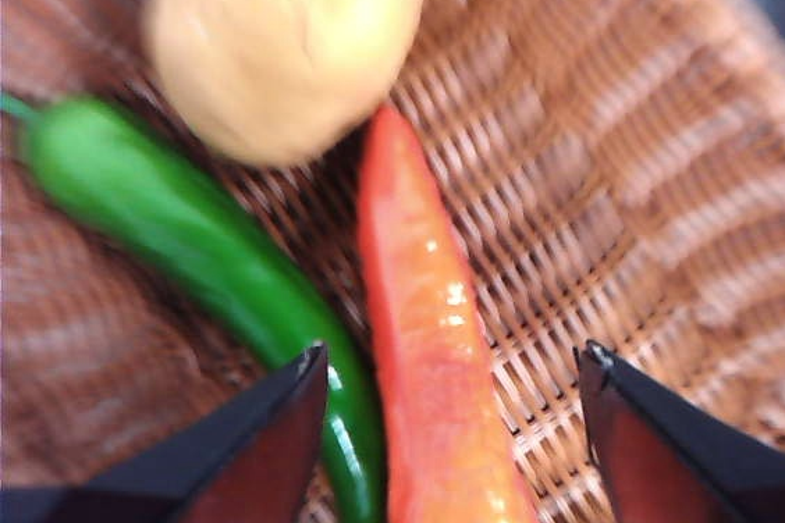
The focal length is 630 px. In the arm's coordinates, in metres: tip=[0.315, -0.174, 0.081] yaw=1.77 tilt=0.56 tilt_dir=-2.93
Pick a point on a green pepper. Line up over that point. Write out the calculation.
Green pepper: pixel (183, 237)
Where the gripper would land: (457, 363)
Offset right in the picture: about -0.071 m
Offset up in the picture: about 0.033 m
Picture right, in the arm's axes = (cos(yaw), sin(yaw)) = (cos(1.77), sin(1.77)) = (-0.198, 0.980)
Picture up, in the arm's axes = (-sin(yaw), cos(yaw)) = (-0.980, -0.198)
Move = offset right * picture right + offset up * picture up = -0.071 * (-0.198, 0.980) + 0.033 * (-0.980, -0.198) = (-0.018, -0.076) m
Target = tip + move = (0.315, -0.174) + (-0.018, -0.076) = (0.297, -0.250) m
Distance to move = sqrt((-0.018)^2 + (-0.076)^2) = 0.078 m
Lined up before the move (within 0.02 m)? 0.078 >= 0.02, so no
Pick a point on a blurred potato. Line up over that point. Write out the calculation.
Blurred potato: pixel (286, 20)
Where the gripper would land: (457, 363)
Offset right in the picture: about -0.039 m
Offset up in the picture: about 0.078 m
Picture right, in the arm's axes = (cos(yaw), sin(yaw)) = (cos(1.77), sin(1.77)) = (-0.198, 0.980)
Picture up, in the arm's axes = (-sin(yaw), cos(yaw)) = (-0.980, -0.198)
Move = offset right * picture right + offset up * picture up = -0.039 * (-0.198, 0.980) + 0.078 * (-0.980, -0.198) = (-0.069, -0.054) m
Target = tip + move = (0.315, -0.174) + (-0.069, -0.054) = (0.246, -0.228) m
Distance to move = sqrt((-0.069)^2 + (-0.054)^2) = 0.088 m
Lined up before the move (within 0.02 m)? 0.088 >= 0.02, so no
